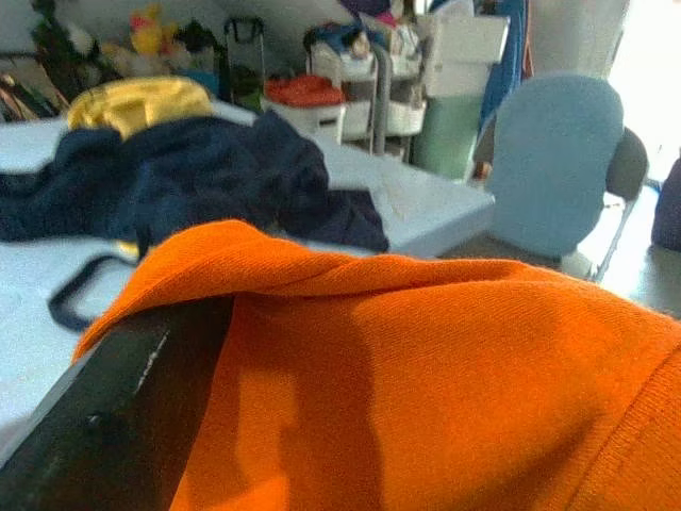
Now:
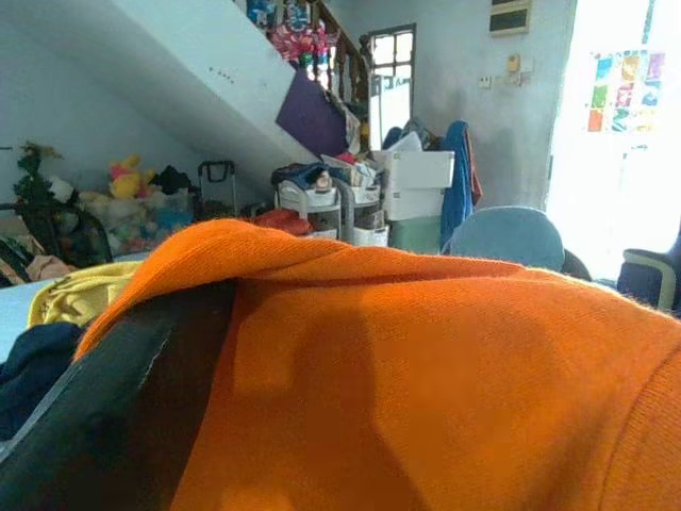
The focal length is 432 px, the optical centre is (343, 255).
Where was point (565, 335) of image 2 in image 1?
on the gripper
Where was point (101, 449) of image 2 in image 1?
on the gripper
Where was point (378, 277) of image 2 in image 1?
moved
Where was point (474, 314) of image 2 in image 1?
moved
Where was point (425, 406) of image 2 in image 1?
moved
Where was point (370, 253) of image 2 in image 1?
moved
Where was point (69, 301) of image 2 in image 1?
[104, 123]
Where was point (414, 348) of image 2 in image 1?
moved
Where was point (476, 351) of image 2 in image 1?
moved
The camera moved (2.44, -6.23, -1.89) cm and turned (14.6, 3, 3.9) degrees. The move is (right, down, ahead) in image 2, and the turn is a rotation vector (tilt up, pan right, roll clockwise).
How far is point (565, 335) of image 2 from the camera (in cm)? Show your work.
Match in image 1: it moves with the camera, so can't triangulate
Depth by eye ≈ 7.3 cm
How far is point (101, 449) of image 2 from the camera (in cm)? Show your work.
Match in image 1: it moves with the camera, so can't triangulate
Depth by eye ≈ 5.6 cm
